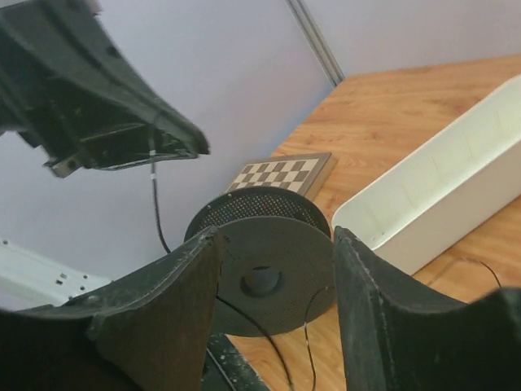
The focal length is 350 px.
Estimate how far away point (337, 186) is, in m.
0.653
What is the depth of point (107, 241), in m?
0.772
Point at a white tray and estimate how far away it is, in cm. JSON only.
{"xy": [454, 191], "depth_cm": 38.8}
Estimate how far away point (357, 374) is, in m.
0.091
